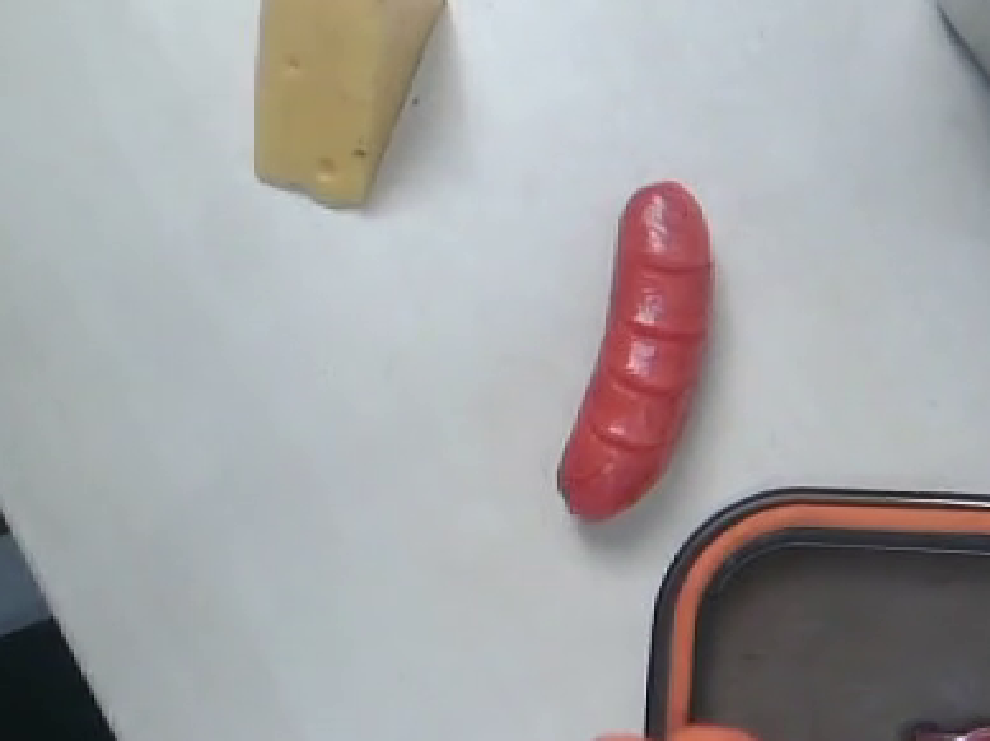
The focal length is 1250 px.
With the gripper opened to 5.6 cm, will the sausage located at (650, 360) fit between the fingers?
A. No
B. Yes
=> B
What is the maximum extent of the sausage located at (650, 360)?
A. 5 cm
B. 9 cm
=> B
How far is the sausage located at (650, 360) from me, looking through this camera?
A. 53 cm
B. 33 cm
=> B
